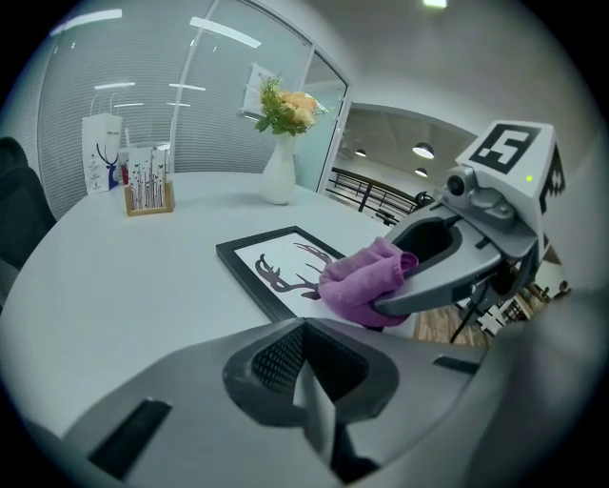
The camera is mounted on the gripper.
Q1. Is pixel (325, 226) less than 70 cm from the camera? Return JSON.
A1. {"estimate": true}

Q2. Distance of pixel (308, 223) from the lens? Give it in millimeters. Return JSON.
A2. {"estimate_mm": 342}

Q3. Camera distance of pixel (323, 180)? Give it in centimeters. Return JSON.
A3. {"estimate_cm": 222.0}

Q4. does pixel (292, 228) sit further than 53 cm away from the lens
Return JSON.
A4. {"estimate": false}

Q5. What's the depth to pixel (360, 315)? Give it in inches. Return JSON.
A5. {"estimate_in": 4.4}

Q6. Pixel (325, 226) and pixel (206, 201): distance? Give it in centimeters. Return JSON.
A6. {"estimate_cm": 31.2}

